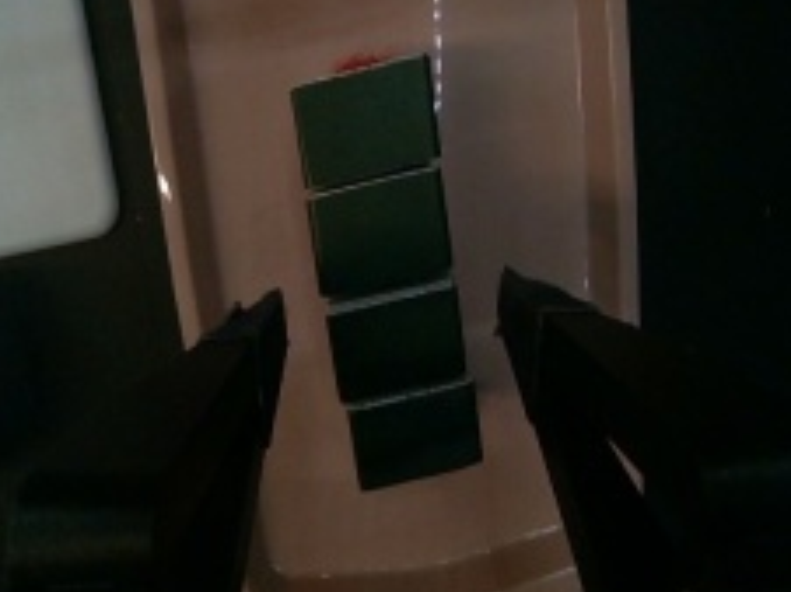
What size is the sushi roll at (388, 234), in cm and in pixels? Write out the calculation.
True size ≈ 3.5 cm
Edge pixels: (315, 250), (445, 222)
Apparent size = sqrt((445 - 315)^2 + (250 - 222)^2) = 133 px
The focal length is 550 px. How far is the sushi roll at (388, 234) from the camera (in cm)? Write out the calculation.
Depth = focal length * true size / apparent size = 550 * 3.5 / 133 = 14.5 cm
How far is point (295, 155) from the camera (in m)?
0.196
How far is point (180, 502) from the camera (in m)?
0.078
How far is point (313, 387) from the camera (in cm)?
20.7
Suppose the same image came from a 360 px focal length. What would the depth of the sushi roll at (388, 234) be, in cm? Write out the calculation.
Depth = focal length * true size / apparent size = 360 * 3.5 / 133 = 9.5 cm
